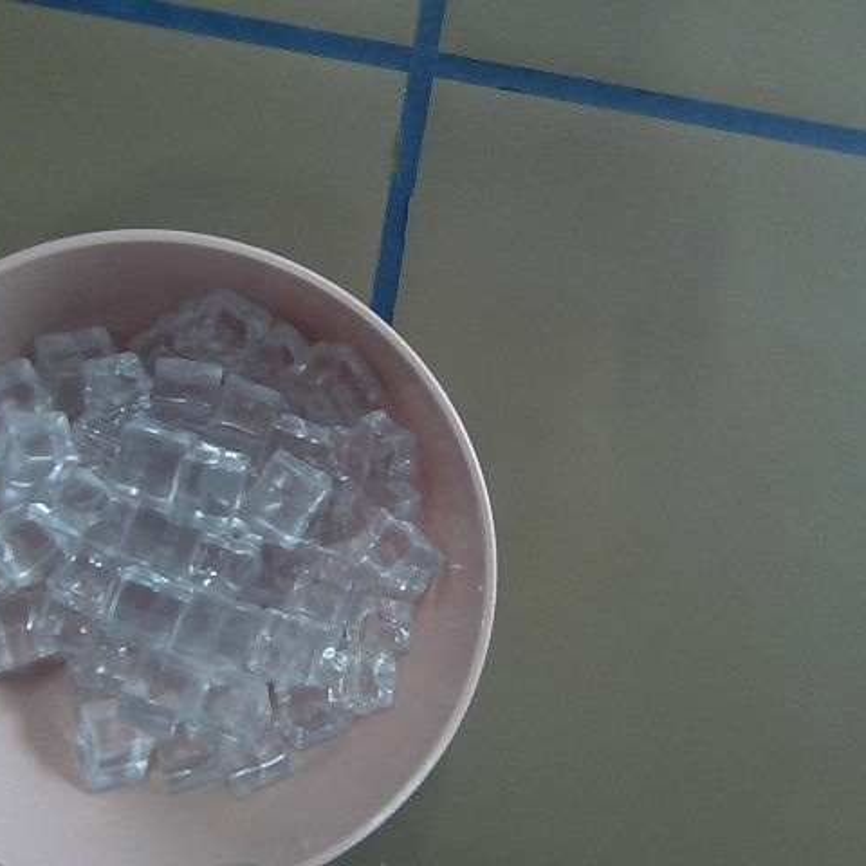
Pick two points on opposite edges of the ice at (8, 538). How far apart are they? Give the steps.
Real span ≈ 2.6 cm
Endpoints: (0, 512), (23, 586)
Span in the image = √((23 − 0)² + (586 − 512)²) = 77 px
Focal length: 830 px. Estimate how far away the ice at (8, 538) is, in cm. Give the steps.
Distance = focal length × real span / span in the image = 830 × 2.6 / 77 = 28.0 cm
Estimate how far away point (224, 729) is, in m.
0.29
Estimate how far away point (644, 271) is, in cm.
34.3
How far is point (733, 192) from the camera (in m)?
0.34
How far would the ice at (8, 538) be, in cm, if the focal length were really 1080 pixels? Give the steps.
Distance = focal length × real span / span in the image = 1080 × 2.6 / 77 = 36.5 cm
